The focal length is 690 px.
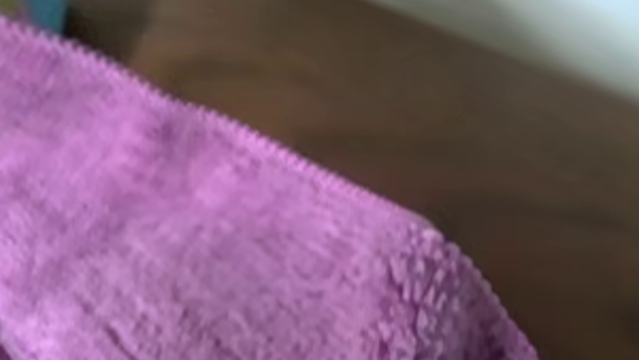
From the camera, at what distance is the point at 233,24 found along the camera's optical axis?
0.461 metres

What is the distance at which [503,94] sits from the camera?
1.244 ft

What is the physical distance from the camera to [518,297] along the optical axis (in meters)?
0.326

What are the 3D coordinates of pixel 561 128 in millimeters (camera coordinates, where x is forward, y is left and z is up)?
(360, -128, 27)

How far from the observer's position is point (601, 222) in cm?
33.1

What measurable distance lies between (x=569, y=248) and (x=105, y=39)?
0.335 m

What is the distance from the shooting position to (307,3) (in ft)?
1.482

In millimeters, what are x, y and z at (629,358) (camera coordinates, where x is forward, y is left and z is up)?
(298, -141, -81)

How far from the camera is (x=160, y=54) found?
0.467 metres

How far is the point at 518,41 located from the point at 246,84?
0.165 metres

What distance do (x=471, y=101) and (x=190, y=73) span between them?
18.1 cm

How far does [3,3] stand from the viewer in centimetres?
41.9

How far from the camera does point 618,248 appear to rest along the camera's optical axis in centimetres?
32.3

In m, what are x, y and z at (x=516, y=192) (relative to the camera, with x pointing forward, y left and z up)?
(0.351, -0.102, -0.007)

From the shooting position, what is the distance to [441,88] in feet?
1.288
